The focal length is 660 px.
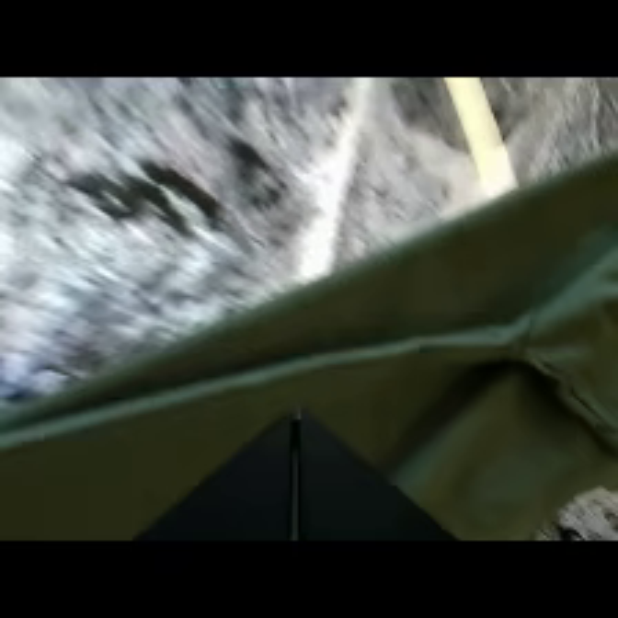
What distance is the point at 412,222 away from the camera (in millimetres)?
330

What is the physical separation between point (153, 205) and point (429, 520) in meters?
0.213

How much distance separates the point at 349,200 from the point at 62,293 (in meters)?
0.139

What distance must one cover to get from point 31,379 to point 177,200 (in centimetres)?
9.9

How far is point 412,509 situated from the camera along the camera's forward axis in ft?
0.386

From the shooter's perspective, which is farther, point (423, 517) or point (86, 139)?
point (86, 139)

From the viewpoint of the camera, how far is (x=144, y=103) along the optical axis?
0.295 metres

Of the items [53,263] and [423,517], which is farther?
[53,263]

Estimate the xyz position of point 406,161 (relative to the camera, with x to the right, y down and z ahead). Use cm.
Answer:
(5.9, -8.0, 33.3)

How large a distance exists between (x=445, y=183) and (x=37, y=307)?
205 mm

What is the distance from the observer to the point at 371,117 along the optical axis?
33.0cm

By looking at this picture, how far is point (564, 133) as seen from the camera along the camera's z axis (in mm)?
365

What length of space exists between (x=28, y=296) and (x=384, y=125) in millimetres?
187

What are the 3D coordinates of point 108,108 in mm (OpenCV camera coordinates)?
(-79, -92, 290)

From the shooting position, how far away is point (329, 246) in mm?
314

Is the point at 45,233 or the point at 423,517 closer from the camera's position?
the point at 423,517

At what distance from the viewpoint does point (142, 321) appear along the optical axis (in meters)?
0.284

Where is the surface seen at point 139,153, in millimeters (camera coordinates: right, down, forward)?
(-66, -73, 292)

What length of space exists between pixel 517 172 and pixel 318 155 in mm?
113

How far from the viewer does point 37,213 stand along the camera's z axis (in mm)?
276

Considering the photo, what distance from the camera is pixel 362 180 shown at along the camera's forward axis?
1.063ft
